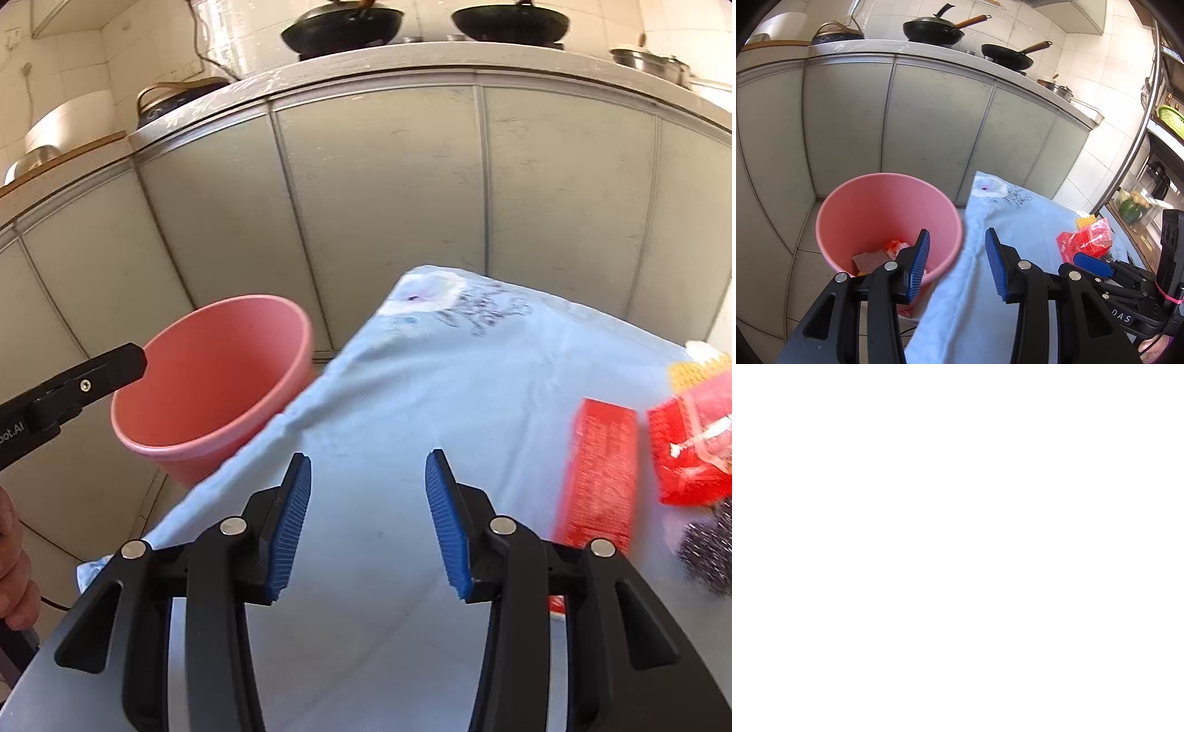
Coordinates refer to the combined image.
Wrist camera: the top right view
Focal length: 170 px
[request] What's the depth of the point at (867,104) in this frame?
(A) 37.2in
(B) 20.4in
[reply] (B) 20.4in
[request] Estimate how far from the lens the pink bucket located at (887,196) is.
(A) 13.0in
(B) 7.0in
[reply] (A) 13.0in
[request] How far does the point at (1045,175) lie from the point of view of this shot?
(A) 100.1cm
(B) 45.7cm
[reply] (A) 100.1cm
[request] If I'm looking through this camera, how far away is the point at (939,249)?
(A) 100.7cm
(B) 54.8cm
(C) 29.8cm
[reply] (C) 29.8cm
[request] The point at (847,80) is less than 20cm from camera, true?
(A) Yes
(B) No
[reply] (B) No
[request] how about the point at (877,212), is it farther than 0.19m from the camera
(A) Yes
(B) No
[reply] (A) Yes
